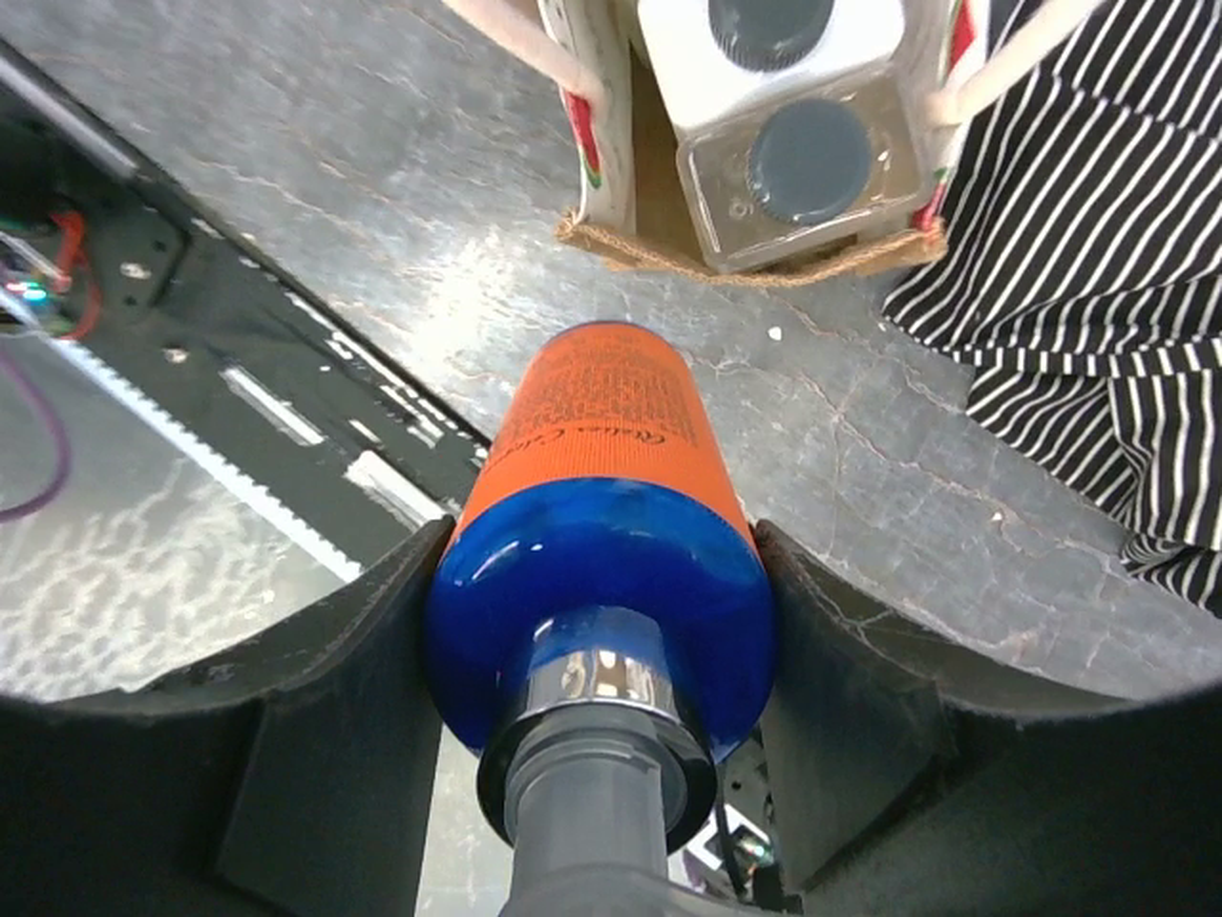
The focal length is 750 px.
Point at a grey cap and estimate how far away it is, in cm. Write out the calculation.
Pixel: (812, 157)
Opposite edges: (810, 100), (810, 224)
Size in pixels = 224 - 100 = 124 px
True size: about 3.5 cm
Distance = focal length * true size / size in pixels = 750 * 3.5 / 124 = 21.2 cm
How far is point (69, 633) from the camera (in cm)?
51.2
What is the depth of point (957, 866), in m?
0.06
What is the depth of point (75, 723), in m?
0.04
